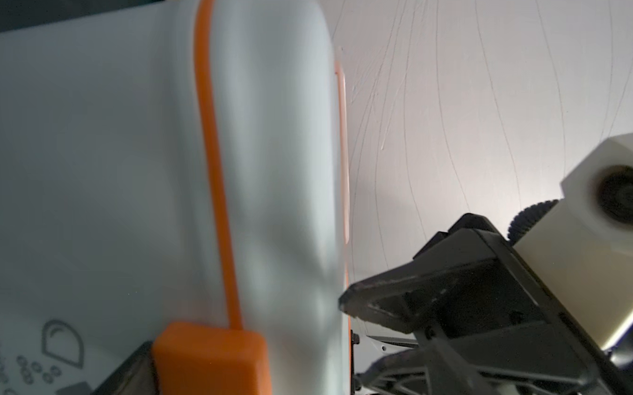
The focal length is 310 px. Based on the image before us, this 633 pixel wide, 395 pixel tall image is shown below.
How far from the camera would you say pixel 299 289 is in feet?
0.285

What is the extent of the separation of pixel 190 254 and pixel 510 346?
129 millimetres

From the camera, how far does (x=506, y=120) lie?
0.592 m

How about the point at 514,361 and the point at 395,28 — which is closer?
the point at 514,361

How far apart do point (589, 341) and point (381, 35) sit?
539 mm

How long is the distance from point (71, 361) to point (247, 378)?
63 mm

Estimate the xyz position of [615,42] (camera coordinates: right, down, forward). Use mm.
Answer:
(485, -238, 542)

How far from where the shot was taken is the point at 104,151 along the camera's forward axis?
0.076 meters

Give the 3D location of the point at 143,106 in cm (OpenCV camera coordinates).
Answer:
(-4.2, -2.1, 7.2)

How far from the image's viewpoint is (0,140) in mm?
77

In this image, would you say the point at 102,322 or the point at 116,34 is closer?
the point at 116,34

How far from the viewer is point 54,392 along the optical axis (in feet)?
0.333

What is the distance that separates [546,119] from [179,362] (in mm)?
691

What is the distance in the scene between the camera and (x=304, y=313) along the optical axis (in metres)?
0.089

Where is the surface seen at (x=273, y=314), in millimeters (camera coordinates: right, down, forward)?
(-12, 30, 87)

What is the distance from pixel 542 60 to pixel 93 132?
68.5 cm

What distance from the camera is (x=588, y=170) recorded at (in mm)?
124

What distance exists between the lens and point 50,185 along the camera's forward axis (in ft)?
0.261

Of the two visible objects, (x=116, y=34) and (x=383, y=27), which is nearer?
(x=116, y=34)

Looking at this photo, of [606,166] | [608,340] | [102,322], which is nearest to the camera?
[102,322]

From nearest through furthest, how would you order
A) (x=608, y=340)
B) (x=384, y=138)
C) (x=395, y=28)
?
(x=608, y=340)
(x=395, y=28)
(x=384, y=138)

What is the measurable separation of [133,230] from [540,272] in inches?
6.98

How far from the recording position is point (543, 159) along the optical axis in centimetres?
60.6
